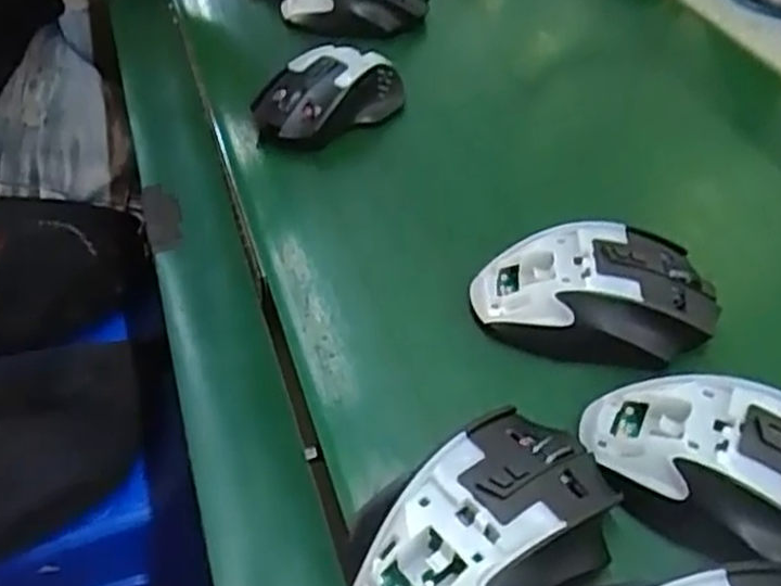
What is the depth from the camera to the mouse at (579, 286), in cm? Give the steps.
Edges: (470, 282), (721, 308)
Real size across the view ≈ 12.6 cm
Size in the image = √((721 − 470)² + (308 − 282)²) = 252 px
Focal length ≈ 790 px
Distance from the camera = focal length × real size / size in the image = 790 × 12.6 / 252 = 39.5 cm
